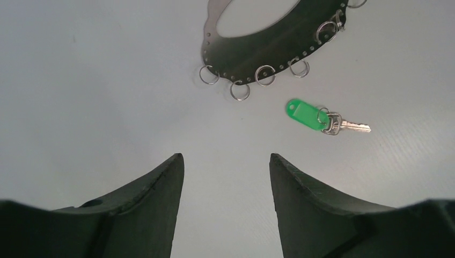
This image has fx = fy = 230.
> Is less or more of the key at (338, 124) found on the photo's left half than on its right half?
Less
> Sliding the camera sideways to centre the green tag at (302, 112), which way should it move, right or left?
Right
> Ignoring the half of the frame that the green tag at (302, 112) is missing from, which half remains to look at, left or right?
Right
